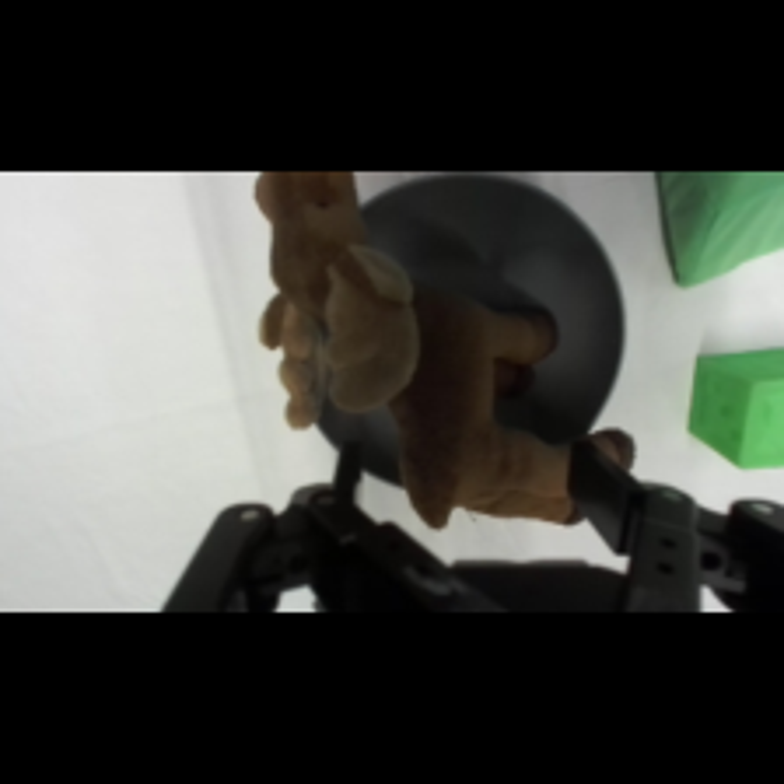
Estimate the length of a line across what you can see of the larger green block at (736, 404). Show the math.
Real size ≈ 6.7 cm
Edge pixels: (736, 355), (736, 463)
Size in pixels = 463 − 355 = 108 px
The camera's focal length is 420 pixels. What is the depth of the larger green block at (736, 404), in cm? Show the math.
Distance from the camera = focal length × real size / size in pixels = 420 × 6.7 / 108 = 26.1 cm
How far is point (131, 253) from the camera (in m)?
0.276
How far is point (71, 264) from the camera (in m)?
0.281
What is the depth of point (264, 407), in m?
0.308
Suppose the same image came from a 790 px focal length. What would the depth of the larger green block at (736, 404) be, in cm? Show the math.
Distance from the camera = focal length × real size / size in pixels = 790 × 6.7 / 108 = 49.0 cm
